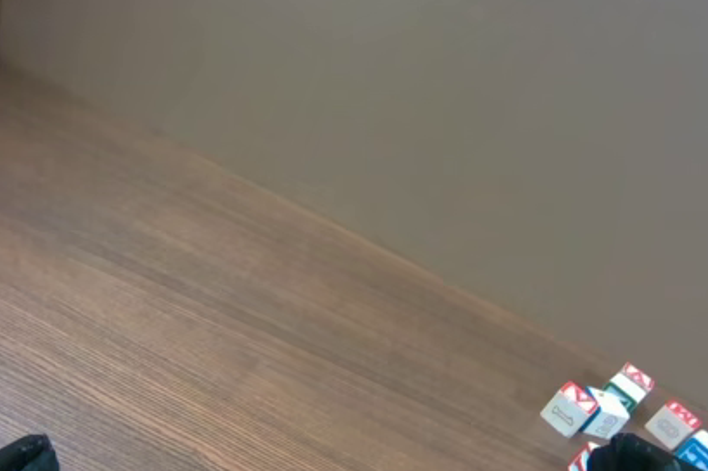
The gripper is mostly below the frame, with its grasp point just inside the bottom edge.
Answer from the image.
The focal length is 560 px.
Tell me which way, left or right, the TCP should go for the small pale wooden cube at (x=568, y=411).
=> right
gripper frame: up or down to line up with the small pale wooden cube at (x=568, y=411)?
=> down
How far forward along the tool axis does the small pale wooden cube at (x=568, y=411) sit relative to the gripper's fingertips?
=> 29.2 centimetres
